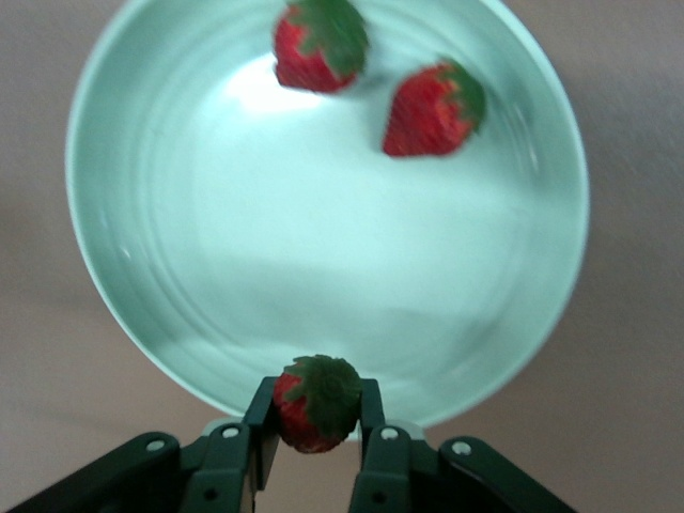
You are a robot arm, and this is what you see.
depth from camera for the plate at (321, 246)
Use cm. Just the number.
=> 18.0
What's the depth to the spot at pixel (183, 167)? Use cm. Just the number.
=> 17.3
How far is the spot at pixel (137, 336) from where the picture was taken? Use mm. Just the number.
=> 186
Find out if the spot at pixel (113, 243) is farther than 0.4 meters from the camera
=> No
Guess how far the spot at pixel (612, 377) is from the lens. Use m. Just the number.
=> 0.193
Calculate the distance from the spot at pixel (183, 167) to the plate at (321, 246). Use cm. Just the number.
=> 6.6
